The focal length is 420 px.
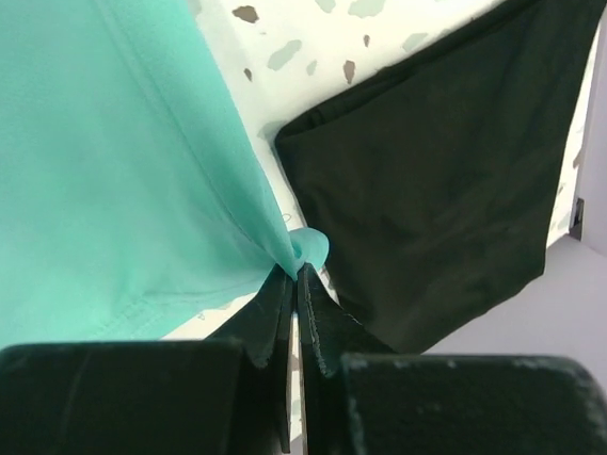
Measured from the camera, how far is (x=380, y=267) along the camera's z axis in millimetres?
252

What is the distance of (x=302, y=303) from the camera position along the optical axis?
0.342 feet

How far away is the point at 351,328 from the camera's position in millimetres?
89

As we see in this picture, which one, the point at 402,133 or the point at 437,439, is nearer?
the point at 437,439

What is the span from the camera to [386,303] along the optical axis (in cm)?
26.9

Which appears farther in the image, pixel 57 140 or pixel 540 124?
pixel 540 124

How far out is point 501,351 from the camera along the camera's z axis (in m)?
0.03

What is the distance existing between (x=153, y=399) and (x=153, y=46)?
14.4 centimetres

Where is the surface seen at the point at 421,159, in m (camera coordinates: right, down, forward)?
(0.064, -0.037, 0.228)

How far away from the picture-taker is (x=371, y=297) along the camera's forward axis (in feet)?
0.85

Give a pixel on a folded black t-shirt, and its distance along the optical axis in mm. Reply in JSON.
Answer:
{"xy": [450, 164], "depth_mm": 242}

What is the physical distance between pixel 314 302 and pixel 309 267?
3.4 cm

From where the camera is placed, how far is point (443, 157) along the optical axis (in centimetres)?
23.6

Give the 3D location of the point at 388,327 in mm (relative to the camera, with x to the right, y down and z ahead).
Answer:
(58, 68, 287)

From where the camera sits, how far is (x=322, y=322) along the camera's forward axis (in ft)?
0.30

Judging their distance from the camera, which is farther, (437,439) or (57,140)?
(57,140)

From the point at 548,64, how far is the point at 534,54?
1.5 centimetres

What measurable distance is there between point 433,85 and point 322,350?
17.7cm
